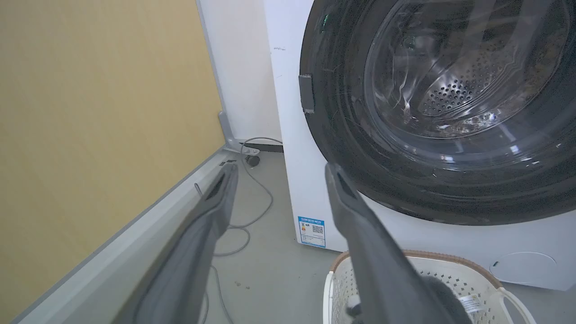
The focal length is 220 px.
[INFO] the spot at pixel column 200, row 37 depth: 94 centimetres
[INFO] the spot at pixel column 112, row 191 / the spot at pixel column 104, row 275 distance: 27 centimetres
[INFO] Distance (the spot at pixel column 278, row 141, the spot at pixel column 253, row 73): 35 centimetres
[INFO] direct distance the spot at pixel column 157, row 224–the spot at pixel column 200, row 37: 81 centimetres
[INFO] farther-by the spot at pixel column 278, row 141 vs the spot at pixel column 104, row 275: 45 centimetres
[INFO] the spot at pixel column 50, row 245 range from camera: 57 centimetres
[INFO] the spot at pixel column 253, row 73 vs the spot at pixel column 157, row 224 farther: the spot at pixel column 253, row 73
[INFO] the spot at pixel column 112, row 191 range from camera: 71 centimetres
